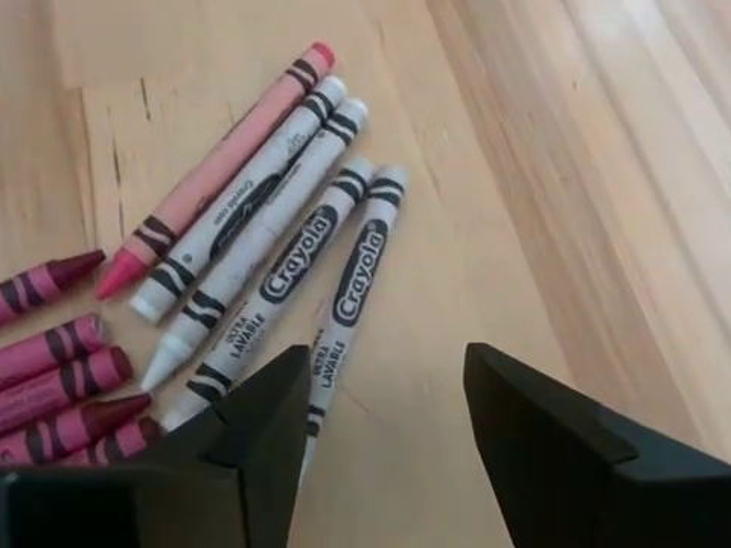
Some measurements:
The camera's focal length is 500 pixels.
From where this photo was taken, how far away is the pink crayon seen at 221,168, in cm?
~12.8 centimeters.
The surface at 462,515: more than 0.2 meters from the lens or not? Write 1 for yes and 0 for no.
0
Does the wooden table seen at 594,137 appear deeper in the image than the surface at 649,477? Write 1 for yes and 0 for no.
1
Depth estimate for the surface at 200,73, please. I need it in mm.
~139 millimeters.
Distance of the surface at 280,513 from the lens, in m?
~0.078 meters.
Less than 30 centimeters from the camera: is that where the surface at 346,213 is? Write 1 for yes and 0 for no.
1
